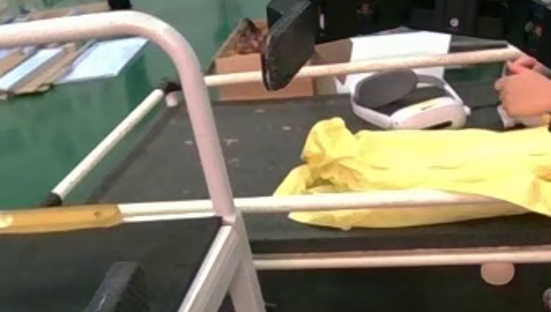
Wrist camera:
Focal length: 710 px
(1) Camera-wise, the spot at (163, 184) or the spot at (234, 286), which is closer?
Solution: the spot at (234, 286)
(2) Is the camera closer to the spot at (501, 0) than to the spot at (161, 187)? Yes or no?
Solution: yes
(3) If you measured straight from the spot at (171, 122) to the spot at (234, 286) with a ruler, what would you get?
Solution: approximately 3.5 ft
